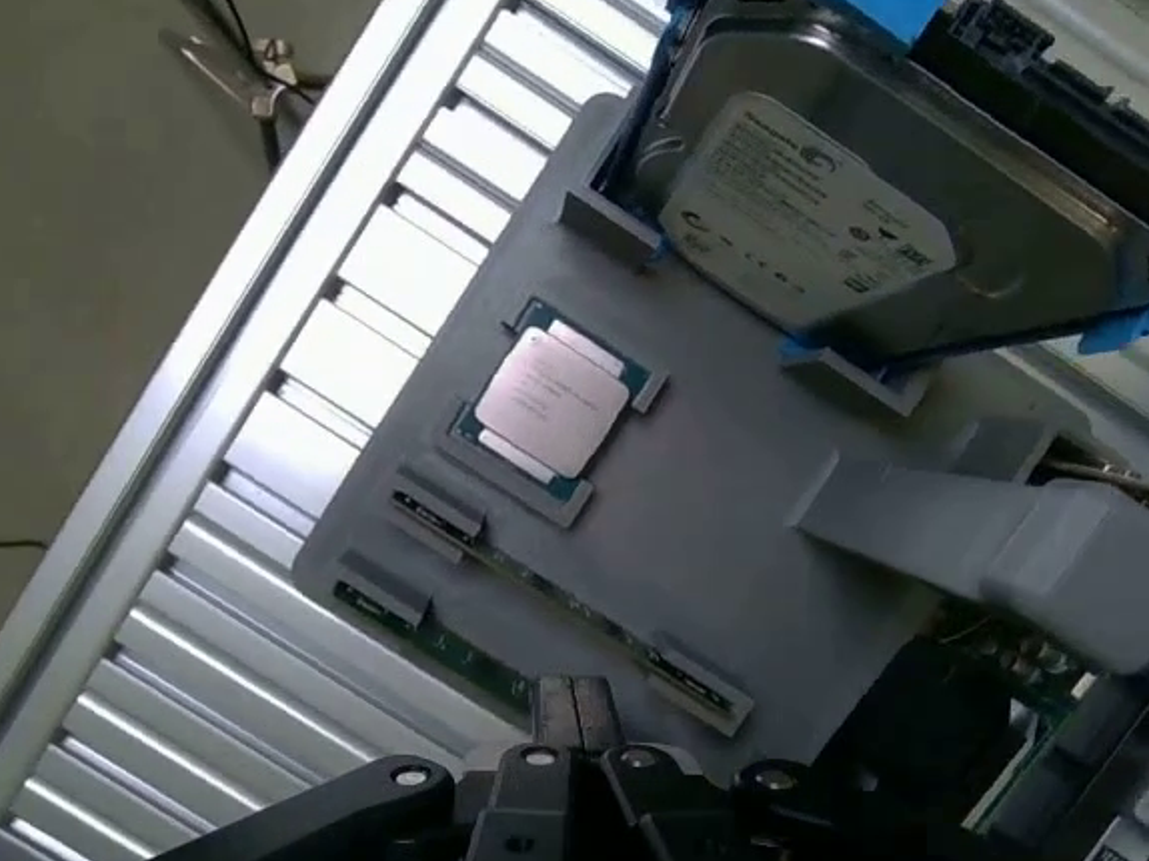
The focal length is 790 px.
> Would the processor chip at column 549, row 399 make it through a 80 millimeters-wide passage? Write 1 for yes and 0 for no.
1
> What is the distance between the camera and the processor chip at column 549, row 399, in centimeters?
26.6 centimeters from the camera.
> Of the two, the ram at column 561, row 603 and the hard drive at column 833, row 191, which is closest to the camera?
The nearer one is the hard drive.
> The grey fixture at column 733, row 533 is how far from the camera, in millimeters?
Around 282 millimeters.
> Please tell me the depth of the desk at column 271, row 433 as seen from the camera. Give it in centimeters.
Its depth is about 28.9 centimeters.
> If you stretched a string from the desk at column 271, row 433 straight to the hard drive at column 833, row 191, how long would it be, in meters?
0.203 meters or so.
